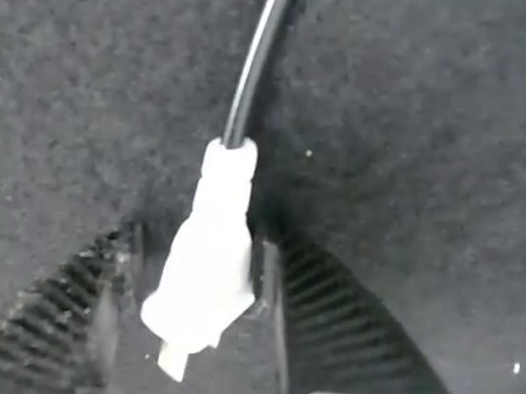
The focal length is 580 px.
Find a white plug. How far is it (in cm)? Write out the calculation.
Pixel: (209, 264)
Edges: (172, 243), (251, 276)
Size in pixels = √((251 - 172)² + (276 - 243)²) = 86 px
True size ≈ 1.7 cm
Distance from the camera = focal length × true size / size in pixels = 580 × 1.7 / 86 = 11.5 cm
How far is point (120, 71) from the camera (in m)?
0.097
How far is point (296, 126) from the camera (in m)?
0.099
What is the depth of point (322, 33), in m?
0.089
